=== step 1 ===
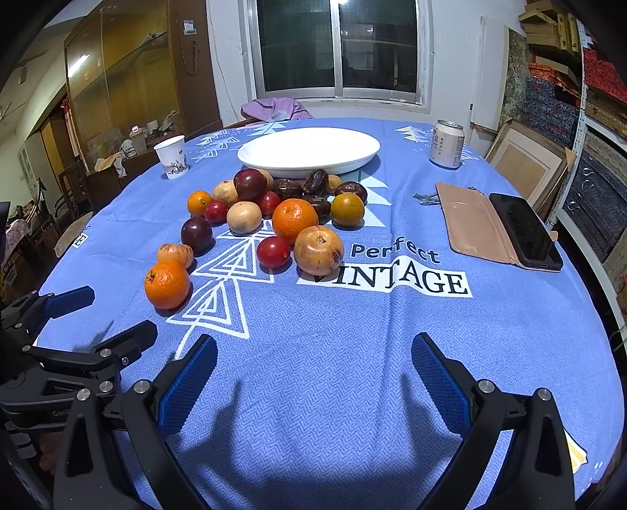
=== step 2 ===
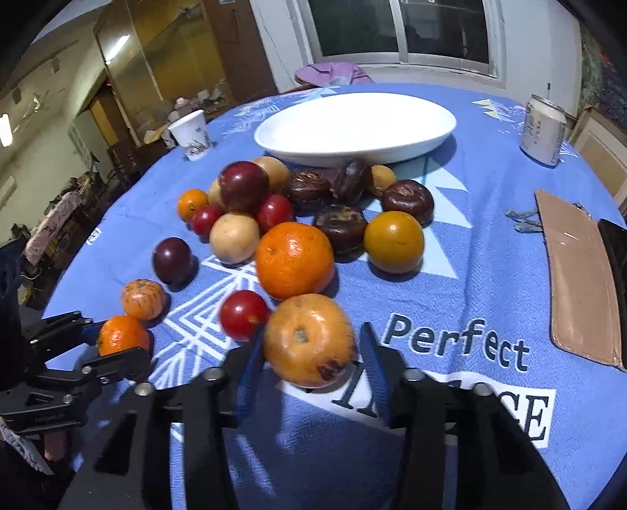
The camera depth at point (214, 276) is 7.2in.
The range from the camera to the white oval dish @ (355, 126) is 11.7in.
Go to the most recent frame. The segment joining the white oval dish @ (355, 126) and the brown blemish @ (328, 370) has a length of 12.7in.
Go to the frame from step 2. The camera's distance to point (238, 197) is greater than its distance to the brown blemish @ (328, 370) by 2.8in.
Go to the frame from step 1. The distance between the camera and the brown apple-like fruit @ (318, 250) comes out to 7.9in.
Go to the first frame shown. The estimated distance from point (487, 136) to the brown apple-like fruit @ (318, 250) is 67.1in.
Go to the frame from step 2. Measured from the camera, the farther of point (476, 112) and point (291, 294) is point (476, 112).
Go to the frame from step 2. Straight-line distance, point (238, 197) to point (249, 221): 0.8in.
